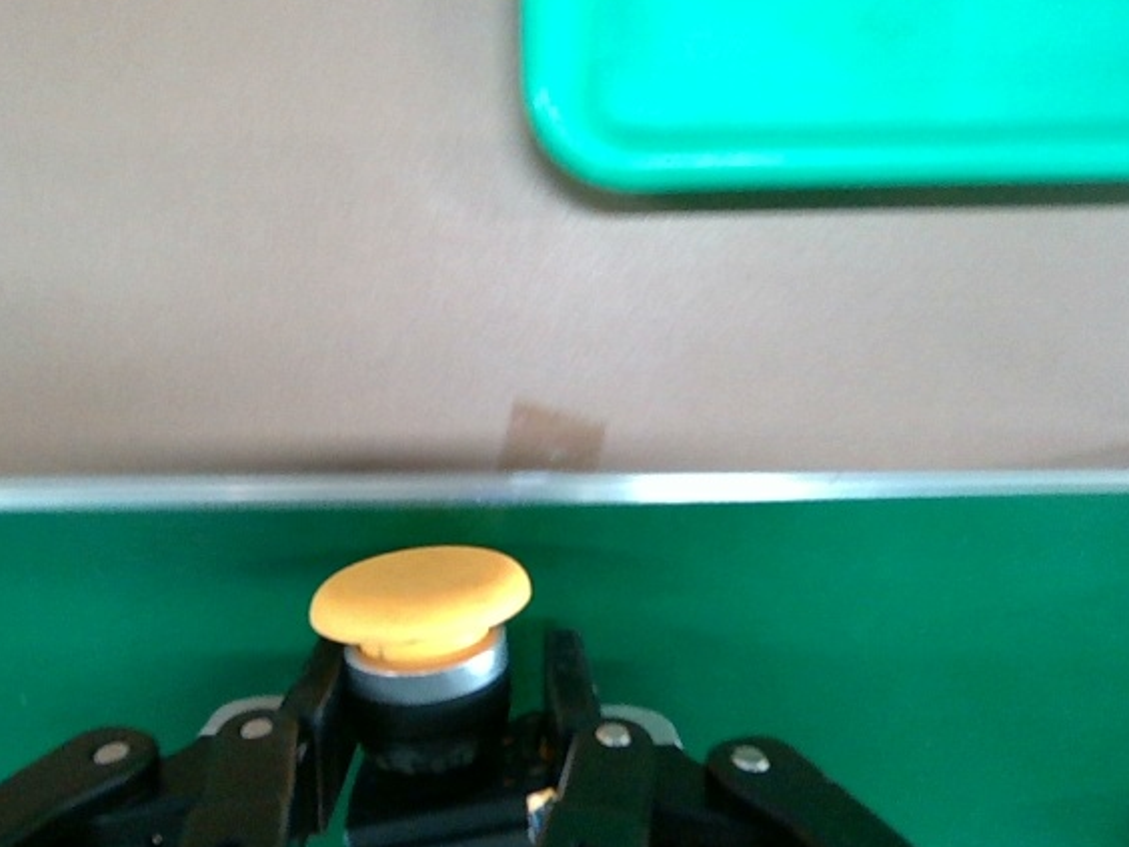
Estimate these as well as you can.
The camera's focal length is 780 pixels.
(1) Estimate the actual length of the yellow-capped button at (421, 605).
Solution: 3.9 centimetres
